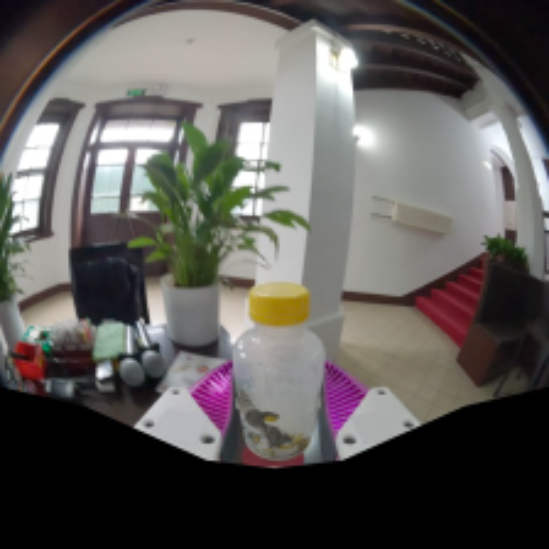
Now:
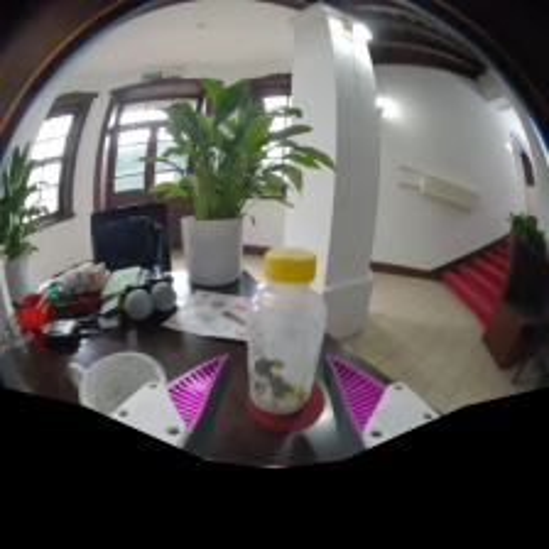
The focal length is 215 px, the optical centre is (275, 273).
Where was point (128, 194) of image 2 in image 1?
[104, 217]
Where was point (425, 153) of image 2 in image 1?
[399, 181]
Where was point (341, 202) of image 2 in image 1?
[314, 244]
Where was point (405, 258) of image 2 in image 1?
[376, 286]
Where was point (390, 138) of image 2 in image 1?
[364, 167]
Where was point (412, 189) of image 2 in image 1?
[384, 219]
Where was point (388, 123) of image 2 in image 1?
[363, 152]
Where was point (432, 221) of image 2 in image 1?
[403, 249]
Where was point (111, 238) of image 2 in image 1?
[90, 279]
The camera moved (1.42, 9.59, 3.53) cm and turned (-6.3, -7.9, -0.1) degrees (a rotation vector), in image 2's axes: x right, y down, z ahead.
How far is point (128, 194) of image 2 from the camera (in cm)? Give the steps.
Same point in image 1: (104, 217)
Lens distortion: too large to triangulate
Depth ≈ 270.1 cm
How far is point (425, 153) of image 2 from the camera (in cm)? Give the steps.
Same point in image 1: (399, 181)
Lens distortion: too large to triangulate
Depth ≈ 211.8 cm
